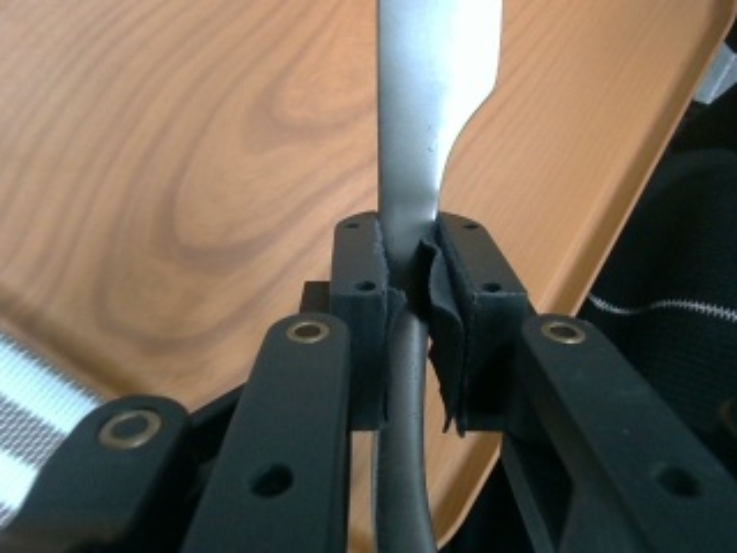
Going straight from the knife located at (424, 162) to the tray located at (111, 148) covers 0.11 meters.
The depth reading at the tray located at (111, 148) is 0.15 meters.
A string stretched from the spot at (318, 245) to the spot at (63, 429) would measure 0.10 meters.
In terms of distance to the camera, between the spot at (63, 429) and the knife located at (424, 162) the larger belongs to the spot at (63, 429).
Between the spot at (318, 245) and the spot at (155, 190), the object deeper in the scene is the spot at (318, 245).
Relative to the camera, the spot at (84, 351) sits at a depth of 0.15 meters.
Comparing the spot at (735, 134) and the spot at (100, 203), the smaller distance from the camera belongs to the spot at (100, 203).
